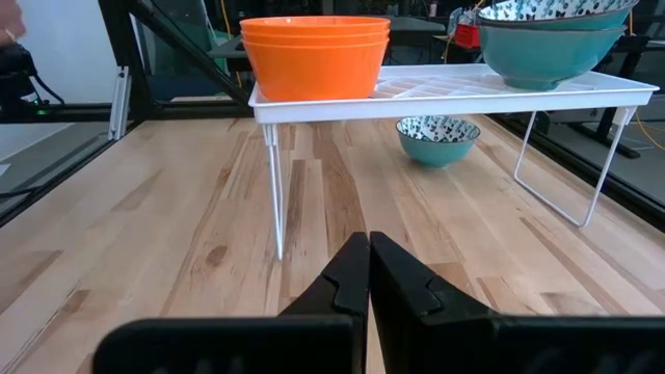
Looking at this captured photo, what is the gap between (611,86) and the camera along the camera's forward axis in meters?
0.308

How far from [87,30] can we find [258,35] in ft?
8.470

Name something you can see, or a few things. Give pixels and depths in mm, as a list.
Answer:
- raised white lattice tray (456,85): 338 mm

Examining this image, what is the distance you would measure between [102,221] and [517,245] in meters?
0.461

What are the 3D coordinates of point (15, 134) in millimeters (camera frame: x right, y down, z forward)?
(-635, -107, 653)

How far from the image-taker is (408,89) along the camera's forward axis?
0.322 meters

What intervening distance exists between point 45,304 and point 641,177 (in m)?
3.022

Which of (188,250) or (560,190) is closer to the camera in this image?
(188,250)

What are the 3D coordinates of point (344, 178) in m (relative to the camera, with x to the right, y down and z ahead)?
(0.008, -0.015, 0.475)

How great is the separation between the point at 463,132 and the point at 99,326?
19.08 inches

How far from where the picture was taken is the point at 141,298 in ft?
0.935

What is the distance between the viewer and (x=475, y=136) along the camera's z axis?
46.1 cm

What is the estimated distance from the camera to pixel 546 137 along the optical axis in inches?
22.68

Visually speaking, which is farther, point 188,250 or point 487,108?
point 188,250

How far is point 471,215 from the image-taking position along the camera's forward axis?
0.394 m

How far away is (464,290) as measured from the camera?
0.293m

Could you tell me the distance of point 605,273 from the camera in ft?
1.019

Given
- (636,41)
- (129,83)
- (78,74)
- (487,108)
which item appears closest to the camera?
(487,108)
